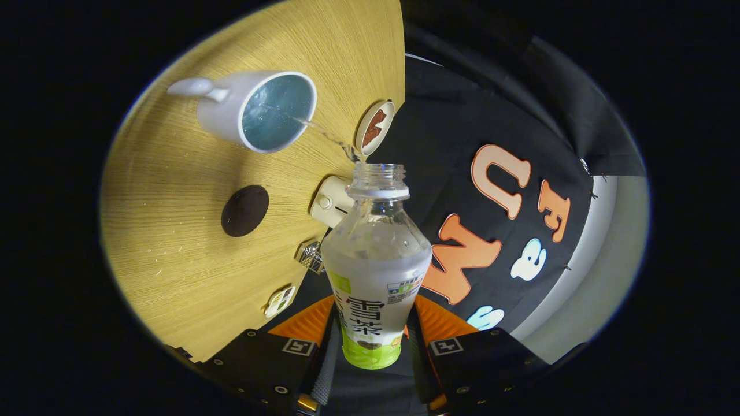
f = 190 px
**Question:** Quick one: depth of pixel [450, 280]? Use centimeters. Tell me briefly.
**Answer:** From the lens, pixel [450, 280] is about 70.6 cm away.

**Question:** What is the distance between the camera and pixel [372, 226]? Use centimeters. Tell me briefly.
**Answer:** From the lens, pixel [372, 226] is about 9.2 cm away.

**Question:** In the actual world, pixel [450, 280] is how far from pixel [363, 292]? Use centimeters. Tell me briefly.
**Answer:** From pixel [450, 280] to pixel [363, 292] it is 74.5 cm.

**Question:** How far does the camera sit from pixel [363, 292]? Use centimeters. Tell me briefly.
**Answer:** The distance between the lens and pixel [363, 292] is 8.7 cm.

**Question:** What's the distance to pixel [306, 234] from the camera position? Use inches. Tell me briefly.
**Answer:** Pixel [306, 234] has a depth from the camera of 20.6 in.

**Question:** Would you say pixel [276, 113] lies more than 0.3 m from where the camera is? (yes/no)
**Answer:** No.

